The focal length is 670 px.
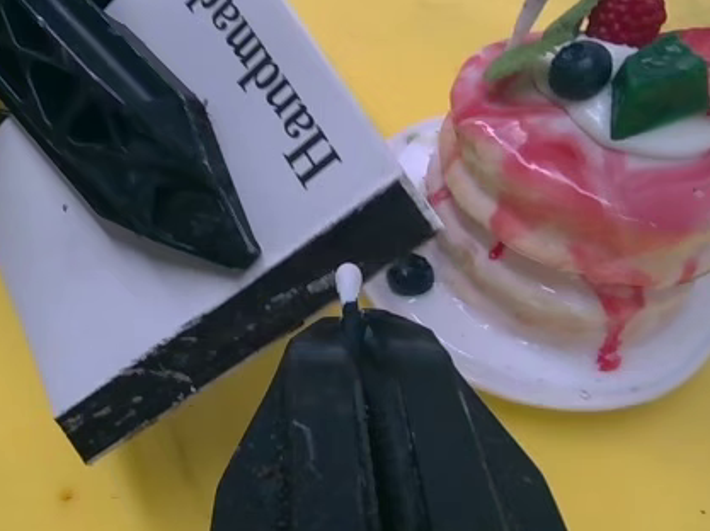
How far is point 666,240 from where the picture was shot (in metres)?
0.161

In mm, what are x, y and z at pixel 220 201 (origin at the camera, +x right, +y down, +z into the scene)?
(-23, -11, 111)

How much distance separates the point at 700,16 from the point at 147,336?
13.69 inches

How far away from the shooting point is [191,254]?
113 millimetres

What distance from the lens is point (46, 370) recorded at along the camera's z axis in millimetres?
125

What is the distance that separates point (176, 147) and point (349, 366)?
0.054 m

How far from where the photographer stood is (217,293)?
0.374ft

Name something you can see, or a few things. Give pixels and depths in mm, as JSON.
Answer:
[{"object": "match", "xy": [346, 283], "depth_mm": 104}, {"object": "small white plate", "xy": [656, 363], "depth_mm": 193}]

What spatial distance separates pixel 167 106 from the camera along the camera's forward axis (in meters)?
0.112

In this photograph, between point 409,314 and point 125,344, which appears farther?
point 409,314

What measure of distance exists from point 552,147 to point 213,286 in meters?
0.091

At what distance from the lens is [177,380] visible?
12.0 cm

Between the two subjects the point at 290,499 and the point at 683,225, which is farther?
the point at 683,225

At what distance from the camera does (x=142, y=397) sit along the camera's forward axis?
121 mm

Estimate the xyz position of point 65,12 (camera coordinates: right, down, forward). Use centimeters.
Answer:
(-5.3, -4.6, 11.7)

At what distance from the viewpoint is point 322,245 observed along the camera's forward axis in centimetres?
10.9

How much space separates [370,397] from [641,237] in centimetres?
10.9

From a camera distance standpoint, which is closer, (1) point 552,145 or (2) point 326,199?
(2) point 326,199
